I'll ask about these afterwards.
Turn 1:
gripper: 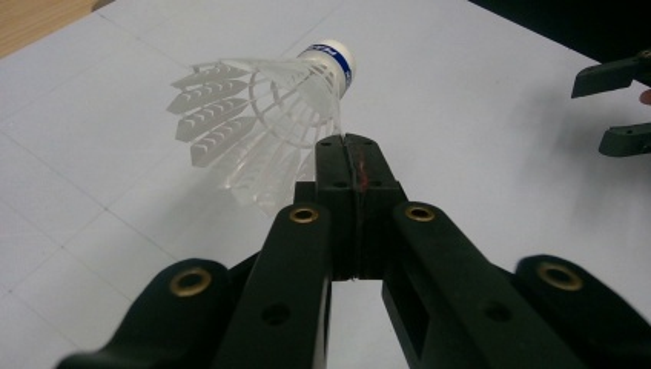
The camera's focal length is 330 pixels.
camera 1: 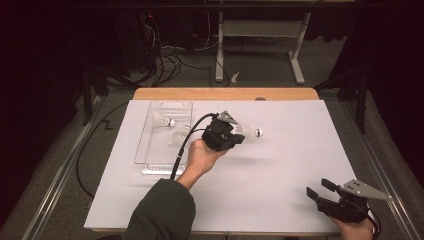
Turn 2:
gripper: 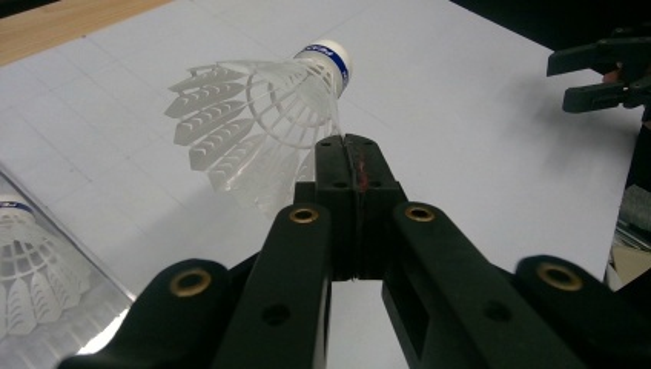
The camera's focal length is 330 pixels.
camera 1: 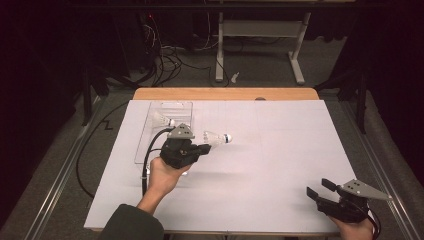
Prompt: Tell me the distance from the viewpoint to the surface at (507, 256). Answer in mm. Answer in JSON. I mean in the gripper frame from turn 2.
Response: {"result_mm": 402}

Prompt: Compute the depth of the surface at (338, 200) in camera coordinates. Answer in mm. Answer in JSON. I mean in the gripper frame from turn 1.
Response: {"result_mm": 89}

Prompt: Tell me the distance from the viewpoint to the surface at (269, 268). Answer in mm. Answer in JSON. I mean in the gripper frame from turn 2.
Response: {"result_mm": 64}

